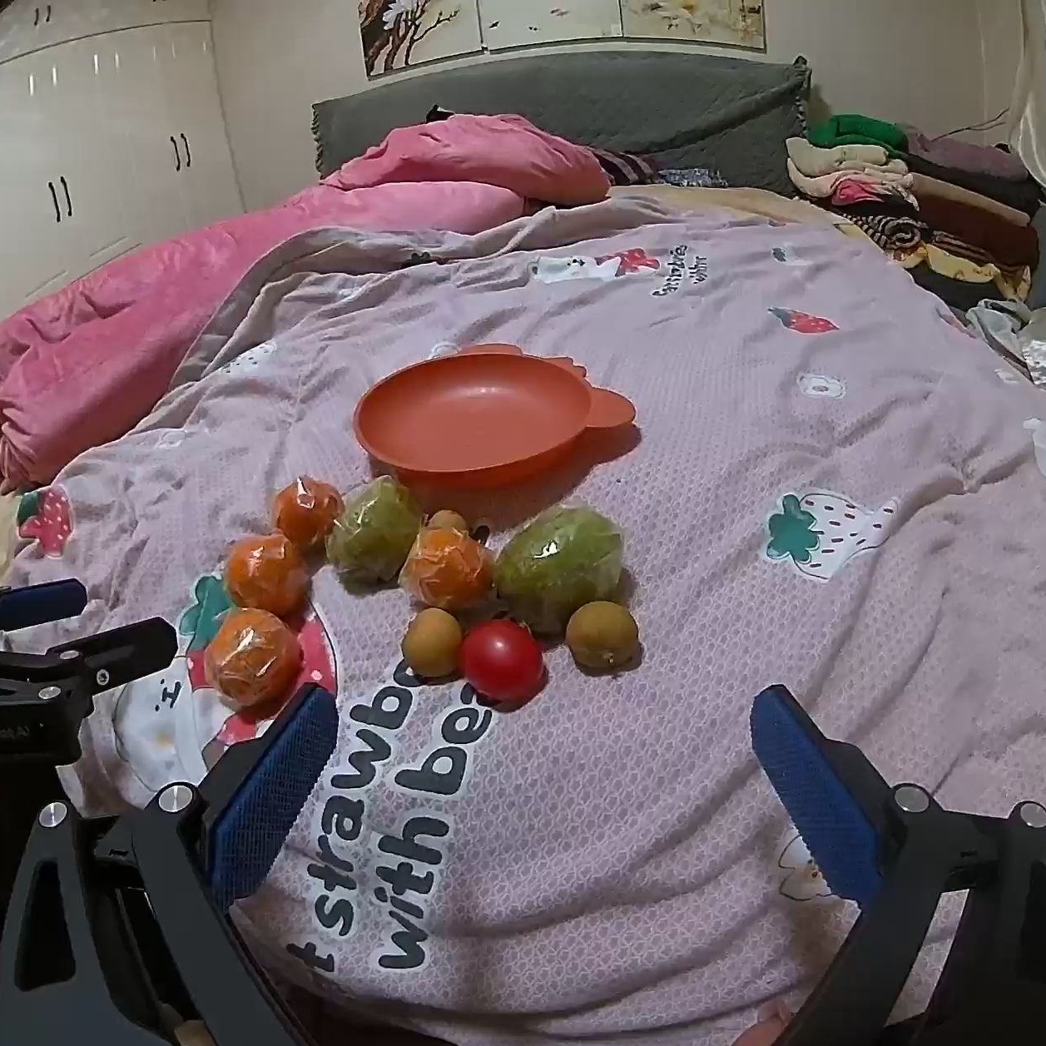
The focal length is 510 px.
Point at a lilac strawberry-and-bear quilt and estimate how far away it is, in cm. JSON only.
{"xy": [800, 517], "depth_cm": 21.4}
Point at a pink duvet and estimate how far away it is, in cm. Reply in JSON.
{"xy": [218, 275], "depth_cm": 43.1}
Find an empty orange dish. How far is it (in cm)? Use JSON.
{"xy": [468, 417], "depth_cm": 30.4}
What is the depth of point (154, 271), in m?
0.405
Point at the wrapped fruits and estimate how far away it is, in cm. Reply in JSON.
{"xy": [418, 583], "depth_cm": 19.9}
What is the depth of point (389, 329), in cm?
41.3
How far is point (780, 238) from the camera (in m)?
0.657
